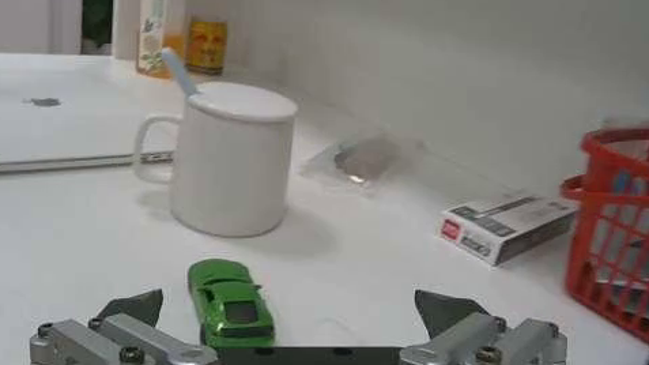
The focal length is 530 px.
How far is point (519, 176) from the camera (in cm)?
58.0
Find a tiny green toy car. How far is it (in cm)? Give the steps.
Location: (236, 318)
Endpoints: (197, 311), (260, 297)
Size in the image = √((260 − 197)² + (311 − 297)²) = 65 px
Physical size ≈ 3.5 cm
Distance from the camera = focal length × physical size / size in the image = 530 × 3.5 / 65 = 28.5 cm
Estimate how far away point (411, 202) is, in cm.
51.4
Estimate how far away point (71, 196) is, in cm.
41.1
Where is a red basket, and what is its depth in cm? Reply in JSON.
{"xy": [638, 249], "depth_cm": 34.1}
